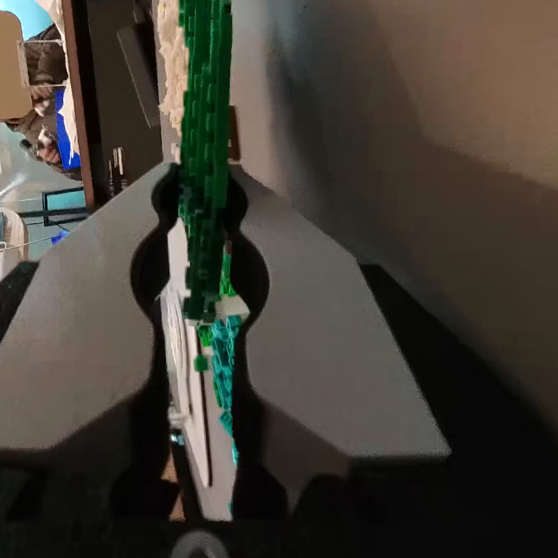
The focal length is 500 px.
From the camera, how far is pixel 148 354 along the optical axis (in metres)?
0.076

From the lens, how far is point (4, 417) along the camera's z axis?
0.065 m

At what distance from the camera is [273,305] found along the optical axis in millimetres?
88

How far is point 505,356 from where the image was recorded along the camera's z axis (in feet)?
0.285

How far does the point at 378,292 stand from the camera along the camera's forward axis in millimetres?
94

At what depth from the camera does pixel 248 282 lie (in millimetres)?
102

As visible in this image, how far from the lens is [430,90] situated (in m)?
0.091

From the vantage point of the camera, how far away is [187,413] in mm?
467
